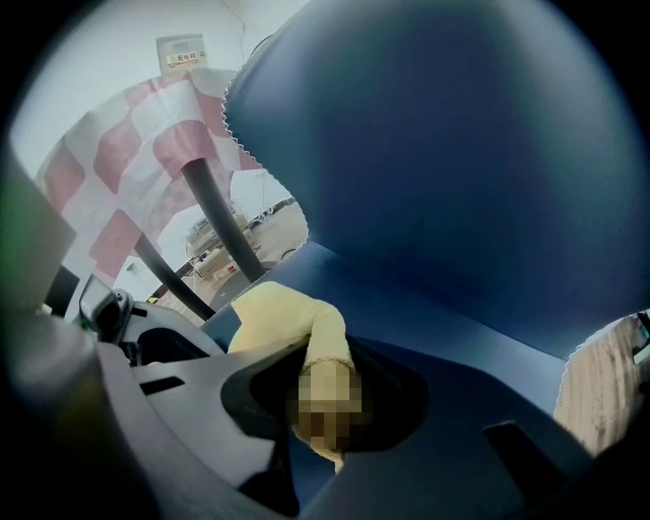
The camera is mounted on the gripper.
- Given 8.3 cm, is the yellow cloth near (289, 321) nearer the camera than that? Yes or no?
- No.
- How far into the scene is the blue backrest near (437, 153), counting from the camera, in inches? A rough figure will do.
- 3 in.
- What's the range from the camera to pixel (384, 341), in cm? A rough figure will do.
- 13 cm.
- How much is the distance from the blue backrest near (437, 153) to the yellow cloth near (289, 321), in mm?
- 163 mm.
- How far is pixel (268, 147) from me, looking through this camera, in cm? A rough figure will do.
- 15 cm.
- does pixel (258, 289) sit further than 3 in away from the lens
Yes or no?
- Yes.
